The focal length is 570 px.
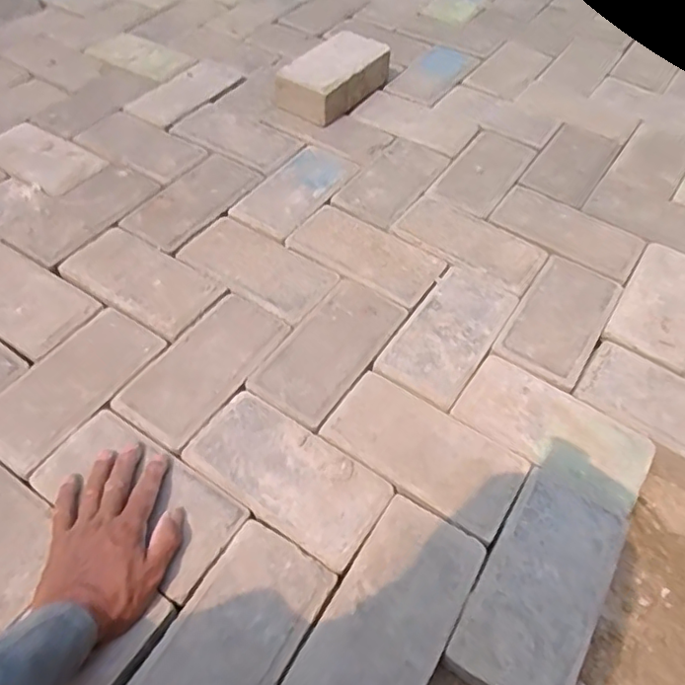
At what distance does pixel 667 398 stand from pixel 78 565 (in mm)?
643

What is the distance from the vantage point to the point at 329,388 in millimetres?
657

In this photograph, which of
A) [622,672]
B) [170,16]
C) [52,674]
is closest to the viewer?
[52,674]

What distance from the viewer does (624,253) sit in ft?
2.666

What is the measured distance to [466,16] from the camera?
128.9 centimetres

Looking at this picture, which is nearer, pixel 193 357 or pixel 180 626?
pixel 180 626

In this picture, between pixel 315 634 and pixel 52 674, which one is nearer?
pixel 52 674

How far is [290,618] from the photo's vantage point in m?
0.505

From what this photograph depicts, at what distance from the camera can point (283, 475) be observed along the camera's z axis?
1.942 ft

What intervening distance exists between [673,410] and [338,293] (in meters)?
0.421

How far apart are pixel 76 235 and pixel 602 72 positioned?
104.1 cm

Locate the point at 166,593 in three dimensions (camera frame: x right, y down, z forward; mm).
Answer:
(-159, 227, 518)

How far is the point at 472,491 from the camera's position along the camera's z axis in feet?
1.928

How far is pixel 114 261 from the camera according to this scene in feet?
2.517

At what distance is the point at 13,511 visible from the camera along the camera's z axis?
0.558 m

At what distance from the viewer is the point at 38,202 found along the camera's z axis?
835mm

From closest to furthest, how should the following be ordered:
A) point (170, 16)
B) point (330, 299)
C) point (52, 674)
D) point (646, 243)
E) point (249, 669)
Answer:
point (52, 674) < point (249, 669) < point (330, 299) < point (646, 243) < point (170, 16)

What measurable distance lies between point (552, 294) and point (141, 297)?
533mm

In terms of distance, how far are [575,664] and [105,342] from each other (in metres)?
0.584

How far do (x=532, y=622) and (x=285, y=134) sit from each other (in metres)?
0.803

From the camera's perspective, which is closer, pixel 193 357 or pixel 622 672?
pixel 622 672

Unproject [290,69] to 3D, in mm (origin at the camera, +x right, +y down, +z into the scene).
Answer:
(-88, -466, 978)

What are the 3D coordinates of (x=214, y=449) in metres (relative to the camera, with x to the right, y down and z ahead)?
(-0.135, 0.114, 0.607)
